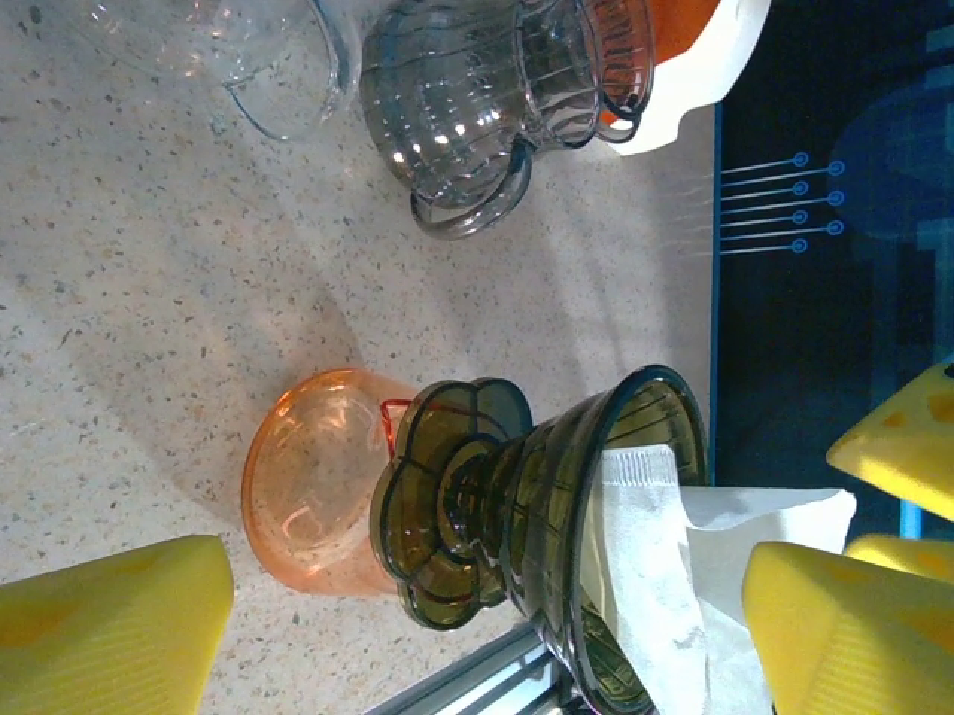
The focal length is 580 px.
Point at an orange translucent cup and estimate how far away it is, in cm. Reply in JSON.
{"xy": [315, 477], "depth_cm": 27.2}
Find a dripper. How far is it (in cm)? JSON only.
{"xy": [507, 522], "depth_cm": 17.5}
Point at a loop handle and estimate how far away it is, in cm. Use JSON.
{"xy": [480, 218], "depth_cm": 26.6}
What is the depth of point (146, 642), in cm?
7.2
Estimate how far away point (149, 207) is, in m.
0.22
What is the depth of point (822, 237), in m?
0.71
